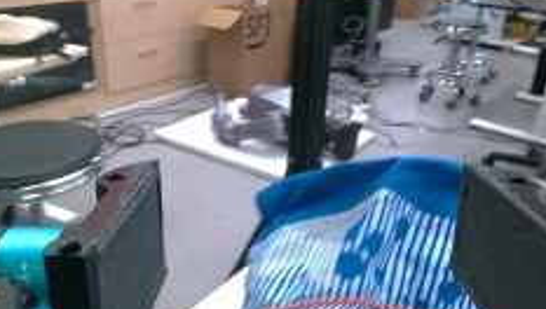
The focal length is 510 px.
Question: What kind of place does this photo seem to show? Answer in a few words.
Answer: A lab or workshop

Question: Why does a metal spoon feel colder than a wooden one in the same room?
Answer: Metal conducts heat away from your hand faster than wood does.

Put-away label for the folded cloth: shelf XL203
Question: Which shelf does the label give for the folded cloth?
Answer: The label gives shelf XL203.

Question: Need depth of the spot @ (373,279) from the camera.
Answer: ~0.19 meters

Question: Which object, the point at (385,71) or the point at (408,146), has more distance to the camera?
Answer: the point at (385,71)

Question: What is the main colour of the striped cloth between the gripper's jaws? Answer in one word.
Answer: Blue

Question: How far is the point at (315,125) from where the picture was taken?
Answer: ~1.43 meters

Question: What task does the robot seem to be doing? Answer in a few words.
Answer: Picking up or handling a cloth

